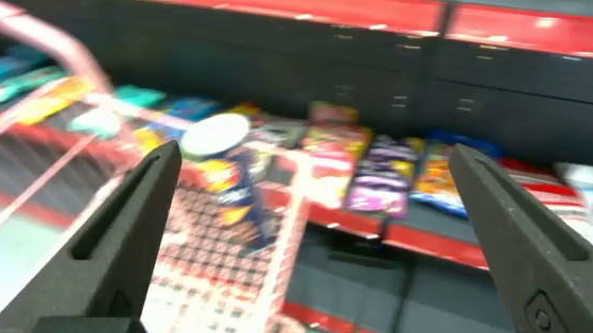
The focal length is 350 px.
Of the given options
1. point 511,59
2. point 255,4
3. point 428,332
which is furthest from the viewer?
point 428,332

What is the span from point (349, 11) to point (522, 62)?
0.460 m

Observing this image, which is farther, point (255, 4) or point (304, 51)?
point (304, 51)

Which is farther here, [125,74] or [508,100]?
[125,74]

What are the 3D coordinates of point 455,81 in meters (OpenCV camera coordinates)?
(0.353, -0.188, 0.766)

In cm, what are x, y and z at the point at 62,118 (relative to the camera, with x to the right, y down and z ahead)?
(-66.8, -13.7, 97.2)

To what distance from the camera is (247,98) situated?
3.215ft

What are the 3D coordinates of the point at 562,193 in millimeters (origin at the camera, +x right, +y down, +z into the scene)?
(532, 54, 690)

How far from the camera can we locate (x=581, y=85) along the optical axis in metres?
0.695

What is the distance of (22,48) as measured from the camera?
1172 millimetres

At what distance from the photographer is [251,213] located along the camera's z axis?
1.567 feet

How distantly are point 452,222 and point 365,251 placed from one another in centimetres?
40.7

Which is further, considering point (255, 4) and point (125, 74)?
point (125, 74)

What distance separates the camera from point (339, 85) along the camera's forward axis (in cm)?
86.3

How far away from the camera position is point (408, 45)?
74.8 centimetres

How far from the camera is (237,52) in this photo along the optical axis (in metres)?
0.899

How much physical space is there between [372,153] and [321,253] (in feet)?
1.257

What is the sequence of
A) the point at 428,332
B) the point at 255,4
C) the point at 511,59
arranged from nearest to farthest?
the point at 255,4 < the point at 511,59 < the point at 428,332

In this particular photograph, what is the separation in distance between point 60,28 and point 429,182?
113.6 cm

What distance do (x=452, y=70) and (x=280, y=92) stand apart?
1.382ft

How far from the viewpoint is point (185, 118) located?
36.44 inches

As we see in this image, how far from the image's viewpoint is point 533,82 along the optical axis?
721 millimetres

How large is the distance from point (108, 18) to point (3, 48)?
1.891 ft
